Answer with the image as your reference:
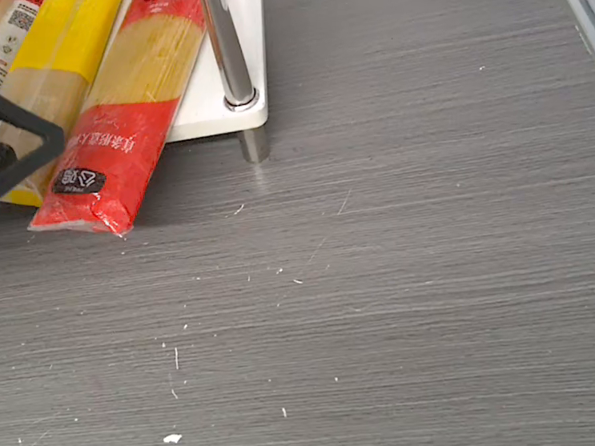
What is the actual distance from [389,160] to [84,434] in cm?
32.2

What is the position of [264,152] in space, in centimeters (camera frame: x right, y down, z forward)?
(-3.3, -6.0, 49.5)

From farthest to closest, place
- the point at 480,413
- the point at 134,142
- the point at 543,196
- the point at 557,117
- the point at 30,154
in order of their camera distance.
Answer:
the point at 557,117 > the point at 543,196 > the point at 134,142 > the point at 480,413 > the point at 30,154

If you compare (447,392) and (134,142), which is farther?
(134,142)

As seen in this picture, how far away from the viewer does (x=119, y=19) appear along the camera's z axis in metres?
0.526

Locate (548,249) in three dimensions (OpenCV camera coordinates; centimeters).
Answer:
(18.4, 1.9, 41.7)

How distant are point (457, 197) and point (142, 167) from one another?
25.3 cm

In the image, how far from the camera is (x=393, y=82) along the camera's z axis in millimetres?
534

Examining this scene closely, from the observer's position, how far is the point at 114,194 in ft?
1.240

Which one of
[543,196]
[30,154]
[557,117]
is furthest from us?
[557,117]

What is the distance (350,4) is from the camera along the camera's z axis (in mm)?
608

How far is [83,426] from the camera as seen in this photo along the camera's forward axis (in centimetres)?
37.7

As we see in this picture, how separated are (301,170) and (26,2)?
327mm

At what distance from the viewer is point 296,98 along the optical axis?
21.19 inches

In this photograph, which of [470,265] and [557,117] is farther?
[557,117]

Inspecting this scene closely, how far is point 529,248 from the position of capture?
16.52 inches

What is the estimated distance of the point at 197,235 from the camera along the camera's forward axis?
0.460 metres

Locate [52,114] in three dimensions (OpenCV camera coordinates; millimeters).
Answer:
(-205, -84, 433)

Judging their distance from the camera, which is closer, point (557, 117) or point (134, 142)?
point (134, 142)

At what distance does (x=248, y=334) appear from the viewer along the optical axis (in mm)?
405

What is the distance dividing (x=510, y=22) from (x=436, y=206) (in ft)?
0.742

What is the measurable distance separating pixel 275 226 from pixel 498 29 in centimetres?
29.9

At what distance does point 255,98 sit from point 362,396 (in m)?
0.237
